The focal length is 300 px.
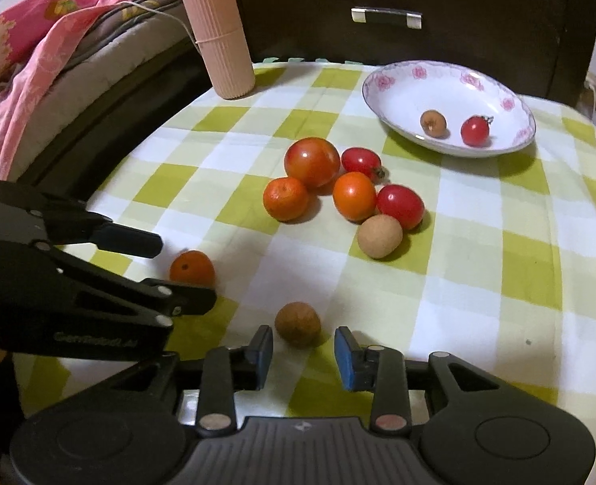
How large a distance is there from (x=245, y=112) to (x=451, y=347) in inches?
12.65

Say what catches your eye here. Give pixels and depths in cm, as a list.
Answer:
- brown longan (298,325): 16.0 cm

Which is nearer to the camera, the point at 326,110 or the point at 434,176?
the point at 434,176

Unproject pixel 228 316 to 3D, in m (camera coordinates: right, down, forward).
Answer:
(-0.046, 0.048, 0.190)

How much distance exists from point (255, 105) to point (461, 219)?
26.7 centimetres

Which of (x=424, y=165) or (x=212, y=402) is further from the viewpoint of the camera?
(x=424, y=165)

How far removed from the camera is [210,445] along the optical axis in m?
0.046

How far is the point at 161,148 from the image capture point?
1.035ft

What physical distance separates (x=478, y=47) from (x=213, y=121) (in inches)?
13.75

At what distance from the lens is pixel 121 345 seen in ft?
0.296

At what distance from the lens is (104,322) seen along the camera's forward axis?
0.083 m

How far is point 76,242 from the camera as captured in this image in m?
0.148

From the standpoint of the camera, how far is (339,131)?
0.934 feet

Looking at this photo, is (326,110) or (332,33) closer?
(326,110)

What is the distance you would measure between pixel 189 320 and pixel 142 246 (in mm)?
61

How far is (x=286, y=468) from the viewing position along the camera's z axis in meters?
0.041

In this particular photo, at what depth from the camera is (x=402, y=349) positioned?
0.160 metres

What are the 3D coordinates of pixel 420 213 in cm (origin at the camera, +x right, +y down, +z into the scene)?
(8.4, -2.1, 19.2)
